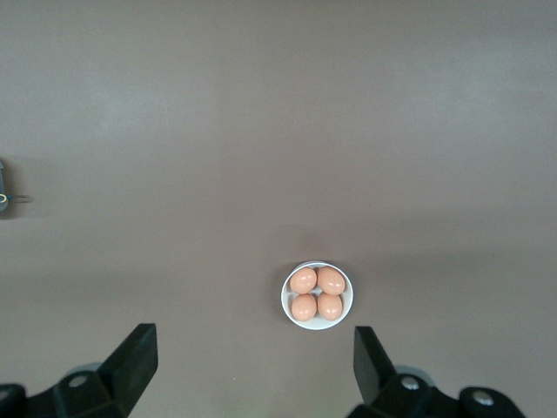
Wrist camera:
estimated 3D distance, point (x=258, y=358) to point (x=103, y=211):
381 mm
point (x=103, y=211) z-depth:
569 mm
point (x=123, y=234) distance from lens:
577 mm
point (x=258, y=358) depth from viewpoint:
623 mm
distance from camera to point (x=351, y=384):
634 mm
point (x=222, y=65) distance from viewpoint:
527 mm
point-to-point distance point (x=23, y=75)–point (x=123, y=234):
294 mm
